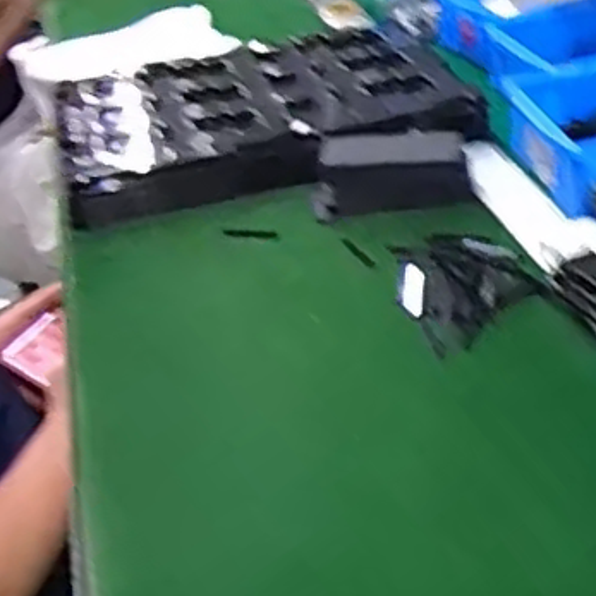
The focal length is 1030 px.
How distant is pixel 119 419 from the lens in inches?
24.75

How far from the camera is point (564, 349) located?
58.7cm

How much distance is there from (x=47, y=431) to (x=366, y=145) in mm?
300

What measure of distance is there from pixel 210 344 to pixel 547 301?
0.686ft

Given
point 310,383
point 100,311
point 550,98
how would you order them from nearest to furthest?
point 310,383, point 100,311, point 550,98

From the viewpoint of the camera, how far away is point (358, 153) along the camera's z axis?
0.75m

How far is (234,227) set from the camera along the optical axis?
739 mm

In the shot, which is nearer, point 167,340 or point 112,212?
point 167,340

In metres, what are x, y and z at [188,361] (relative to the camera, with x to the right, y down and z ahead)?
(-0.067, 0.038, 0.648)

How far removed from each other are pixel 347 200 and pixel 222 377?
174 mm

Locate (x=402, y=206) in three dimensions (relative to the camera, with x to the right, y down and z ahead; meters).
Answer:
(0.074, -0.064, 0.721)

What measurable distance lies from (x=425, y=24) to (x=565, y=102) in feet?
0.86

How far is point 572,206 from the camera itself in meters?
0.67

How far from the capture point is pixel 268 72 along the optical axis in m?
0.92

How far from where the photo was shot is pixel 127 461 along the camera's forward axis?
0.60 metres

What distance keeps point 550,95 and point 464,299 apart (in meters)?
0.25

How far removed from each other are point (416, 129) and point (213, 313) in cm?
21.7

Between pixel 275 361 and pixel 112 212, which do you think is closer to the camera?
pixel 275 361

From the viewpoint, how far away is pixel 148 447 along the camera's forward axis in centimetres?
60.8

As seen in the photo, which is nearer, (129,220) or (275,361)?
(275,361)

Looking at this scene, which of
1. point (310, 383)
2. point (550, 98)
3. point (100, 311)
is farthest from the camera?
point (550, 98)

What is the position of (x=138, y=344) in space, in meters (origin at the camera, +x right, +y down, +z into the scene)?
(-0.101, 0.029, 0.670)

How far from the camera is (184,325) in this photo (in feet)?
2.20
